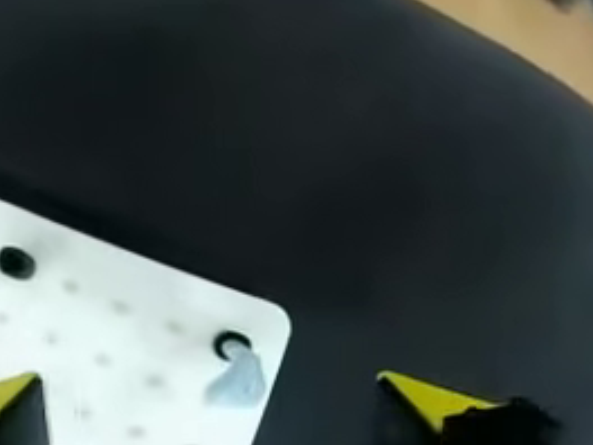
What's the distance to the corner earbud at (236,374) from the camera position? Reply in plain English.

The corner earbud at (236,374) is at a depth of 0.132 m.

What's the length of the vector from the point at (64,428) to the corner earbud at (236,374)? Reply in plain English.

Going straight from the point at (64,428) to the corner earbud at (236,374) covers 0.070 m.

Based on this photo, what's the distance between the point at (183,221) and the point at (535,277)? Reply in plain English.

The Euclidean distance from the point at (183,221) to the point at (535,277) measures 0.173 m.

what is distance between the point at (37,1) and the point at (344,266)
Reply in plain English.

Straight-line distance, the point at (37,1) to the point at (344,266): 0.185 m.

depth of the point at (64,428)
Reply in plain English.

Seen from the camera, the point at (64,428) lies at a depth of 0.141 m.

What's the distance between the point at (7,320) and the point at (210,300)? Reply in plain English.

The 3D distance between the point at (7,320) and the point at (210,300) comes to 0.075 m.

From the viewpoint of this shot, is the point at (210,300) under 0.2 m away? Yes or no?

Yes.

